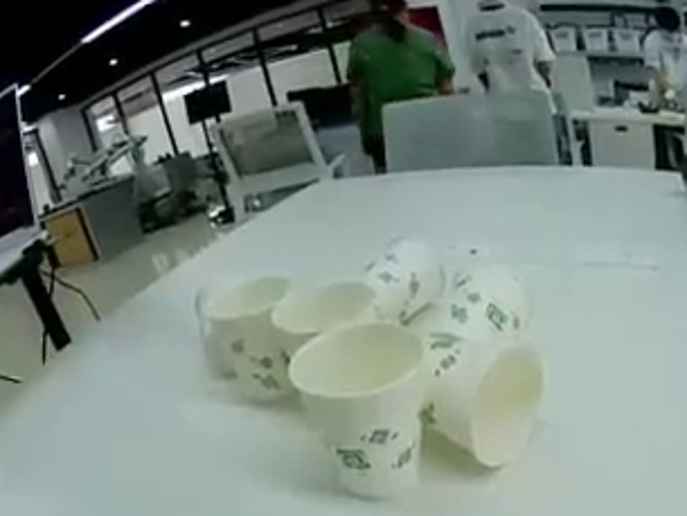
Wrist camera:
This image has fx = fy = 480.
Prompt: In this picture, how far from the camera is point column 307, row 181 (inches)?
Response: 83.1

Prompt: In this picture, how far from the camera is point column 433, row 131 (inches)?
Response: 46.1

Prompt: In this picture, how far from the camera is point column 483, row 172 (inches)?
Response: 42.0

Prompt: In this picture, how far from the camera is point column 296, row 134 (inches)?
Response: 79.3

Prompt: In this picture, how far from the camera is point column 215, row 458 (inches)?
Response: 12.1

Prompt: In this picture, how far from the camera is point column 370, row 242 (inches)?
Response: 27.9

